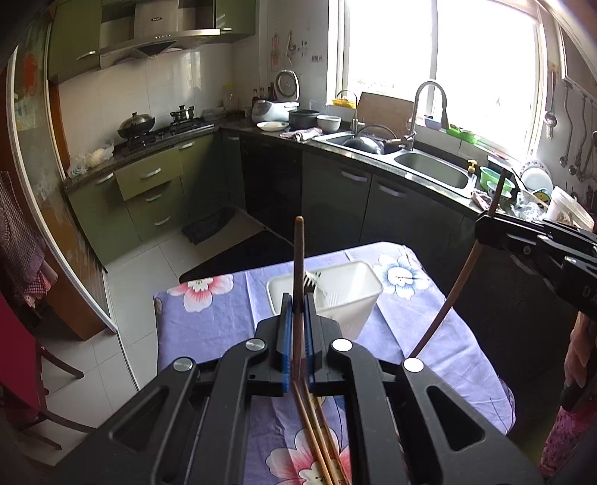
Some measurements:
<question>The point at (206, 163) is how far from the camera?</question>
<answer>~5.4 ft</answer>
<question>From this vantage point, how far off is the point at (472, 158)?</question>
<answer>~3.0 ft</answer>
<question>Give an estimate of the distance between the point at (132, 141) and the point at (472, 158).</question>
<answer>~7.6 ft</answer>
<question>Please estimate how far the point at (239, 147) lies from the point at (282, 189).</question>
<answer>~1.6 ft</answer>
